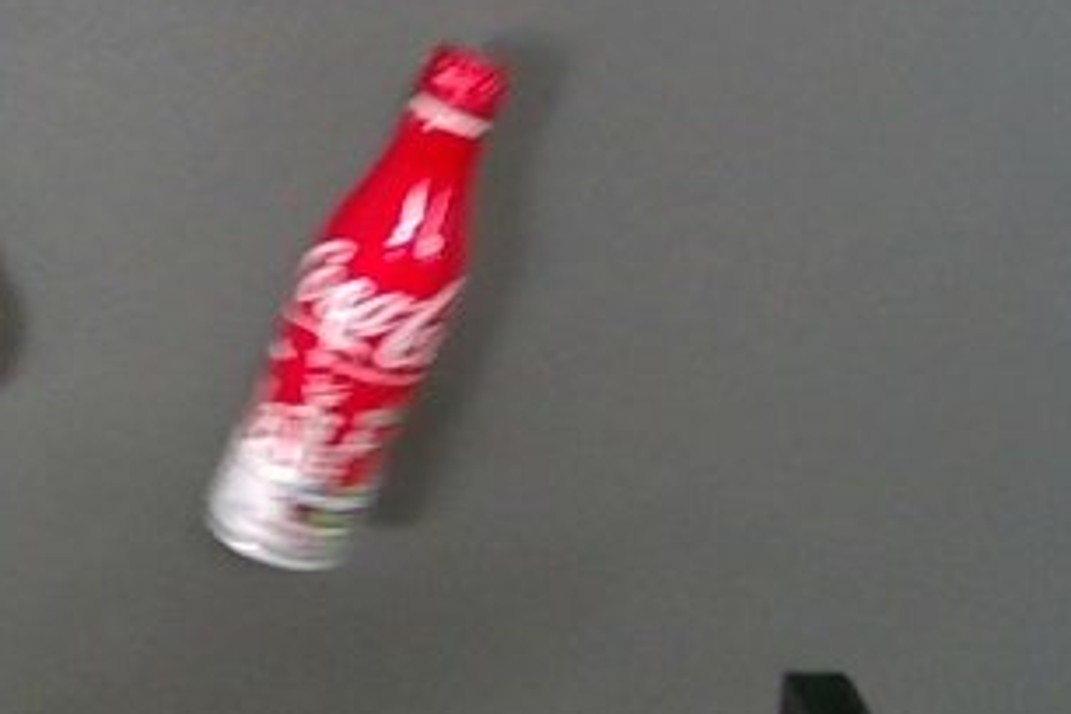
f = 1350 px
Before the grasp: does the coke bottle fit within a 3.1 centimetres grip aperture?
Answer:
nope
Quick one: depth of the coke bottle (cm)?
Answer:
43.2
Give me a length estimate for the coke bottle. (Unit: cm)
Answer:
18.9
